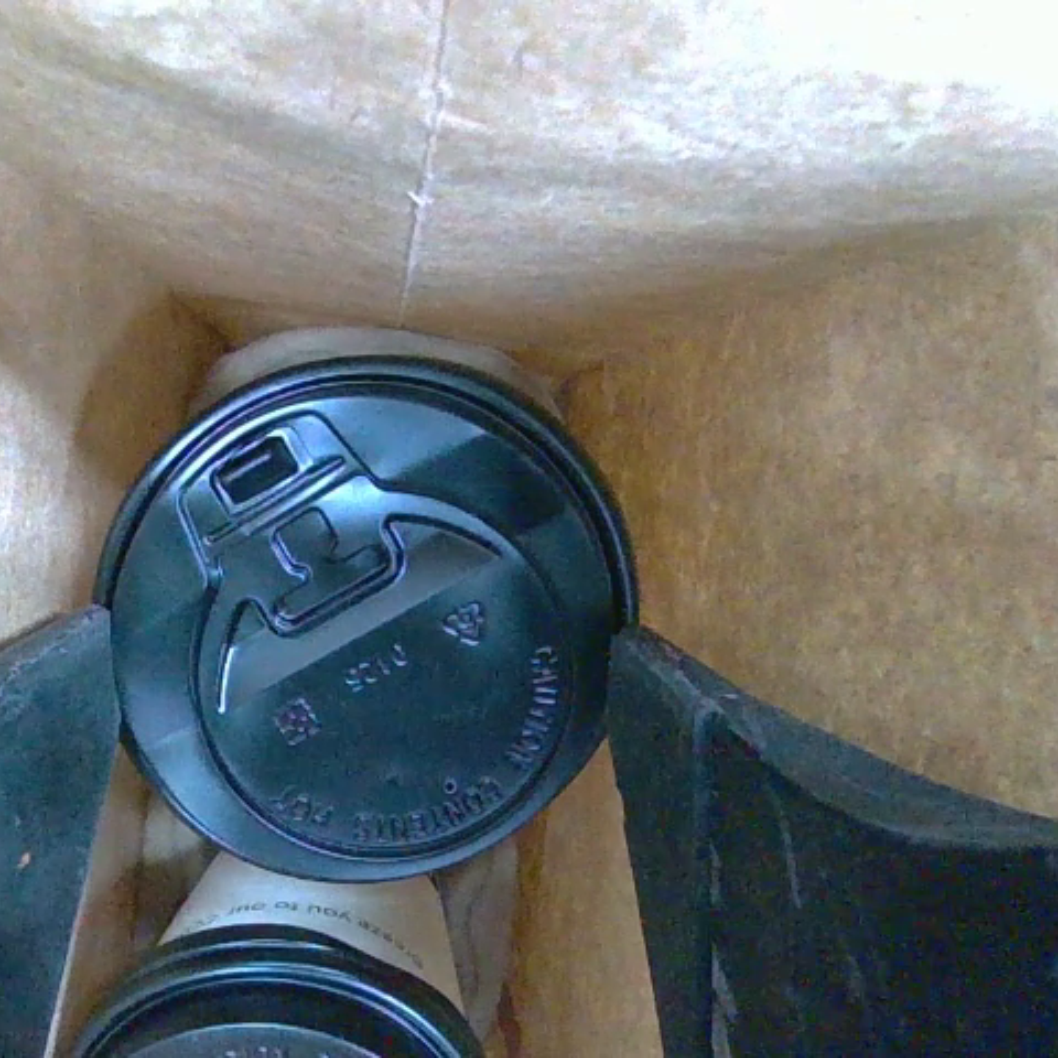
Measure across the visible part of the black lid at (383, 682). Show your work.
Real size ≈ 7.6 cm
Edges: (321, 362), (420, 871)
Apparent size = √((420 - 321)² + (871 - 362)²) = 519 px
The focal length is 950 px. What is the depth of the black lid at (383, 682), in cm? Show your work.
Depth = focal length × real size / apparent size = 950 × 7.6 / 519 = 13.9 cm
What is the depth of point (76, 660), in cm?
11.7
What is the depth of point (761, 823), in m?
0.071
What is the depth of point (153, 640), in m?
0.137
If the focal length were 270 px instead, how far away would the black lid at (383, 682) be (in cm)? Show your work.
Depth = focal length × real size / apparent size = 270 × 7.6 / 519 = 4.0 cm
